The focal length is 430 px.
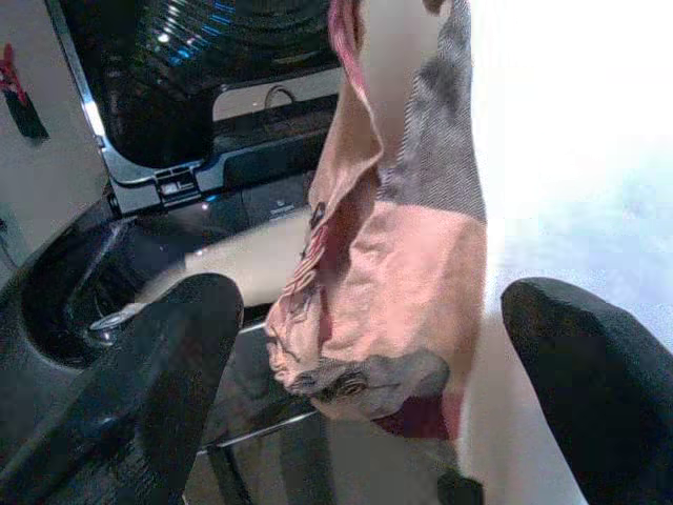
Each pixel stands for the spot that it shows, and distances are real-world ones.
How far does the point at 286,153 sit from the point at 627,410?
1.956 ft

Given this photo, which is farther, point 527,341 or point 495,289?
point 495,289

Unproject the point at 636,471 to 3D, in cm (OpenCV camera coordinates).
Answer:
(4.2, 3.1, 6.1)

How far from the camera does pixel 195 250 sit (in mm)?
575

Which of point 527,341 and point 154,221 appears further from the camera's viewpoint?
point 154,221

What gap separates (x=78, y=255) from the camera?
36.2 centimetres

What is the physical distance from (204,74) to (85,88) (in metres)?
0.138

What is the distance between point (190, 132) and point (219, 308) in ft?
1.674

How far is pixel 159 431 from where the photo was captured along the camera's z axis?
0.205 feet

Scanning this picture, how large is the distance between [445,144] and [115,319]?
21.6 centimetres

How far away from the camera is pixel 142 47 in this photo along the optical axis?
1.610ft

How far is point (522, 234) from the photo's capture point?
11.9 cm

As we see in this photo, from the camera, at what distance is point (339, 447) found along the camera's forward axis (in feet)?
0.735

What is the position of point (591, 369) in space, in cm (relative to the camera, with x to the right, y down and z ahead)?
(4.1, 1.9, 7.0)

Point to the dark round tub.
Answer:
(65,279)

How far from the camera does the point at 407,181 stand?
11.3cm

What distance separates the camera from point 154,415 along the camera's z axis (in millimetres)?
61

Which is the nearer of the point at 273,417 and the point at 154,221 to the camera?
the point at 273,417
